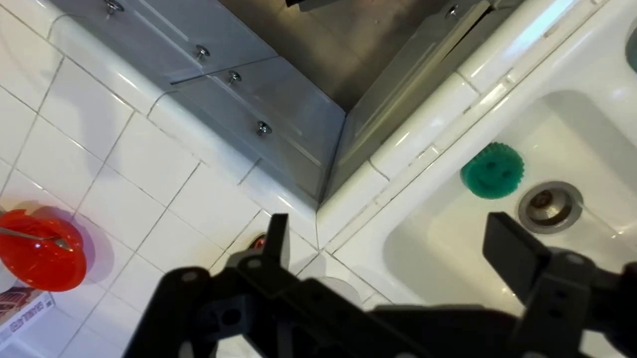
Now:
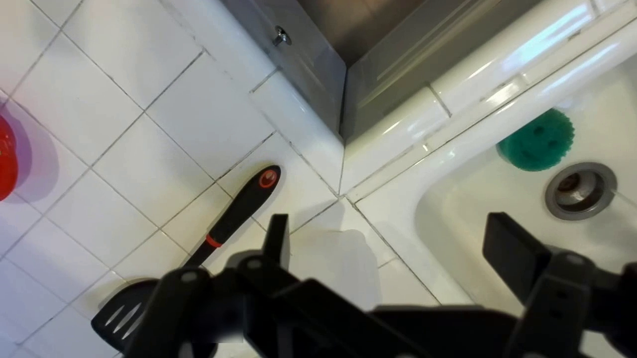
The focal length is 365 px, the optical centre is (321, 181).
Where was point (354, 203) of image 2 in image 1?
[332, 253]
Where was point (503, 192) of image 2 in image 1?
[480, 217]
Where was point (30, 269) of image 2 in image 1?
[102, 332]
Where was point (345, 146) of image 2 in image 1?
[317, 211]
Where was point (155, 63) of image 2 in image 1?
[169, 174]
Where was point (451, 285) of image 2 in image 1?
hidden
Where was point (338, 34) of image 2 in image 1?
[334, 85]
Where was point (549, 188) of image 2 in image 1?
[520, 208]
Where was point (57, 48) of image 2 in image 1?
[103, 175]
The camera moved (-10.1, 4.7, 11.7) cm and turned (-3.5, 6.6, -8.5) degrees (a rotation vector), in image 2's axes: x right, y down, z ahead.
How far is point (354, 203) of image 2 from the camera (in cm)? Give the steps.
Match in image 1: (332, 253)
Lens distortion: small
Without the rotation = (332, 253) rotated by (3.5, -6.6, 8.5) degrees = (281, 228)
Parallax in x = 281 - 354 = -73 px
Pixels from centre = 281 - 321 = -40 px
Depth = (focal length * move right - pixels from centre * move ahead) / parallax = (365 * (-10.1) - (-40) * 11.7) / (-73) = (-3686.5 - (-468)) / (-73) = -3218.5 / (-73) = 44.1 cm
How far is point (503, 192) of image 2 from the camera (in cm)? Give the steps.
Match in image 1: (480, 217)
Lens distortion: small
Without the rotation = (480, 217) rotated by (3.5, -6.6, 8.5) degrees = (427, 213)
Parallax in x = 427 - 503 = -76 px
Pixels from centre = 427 - 321 = 106 px
Depth = (focal length * move right - pixels from centre * move ahead) / parallax = (365 * (-10.1) - 106 * 11.7) / (-76) = (-3686.5 - 1240.2) / (-76) = -4926.7 / (-76) = 64.8 cm
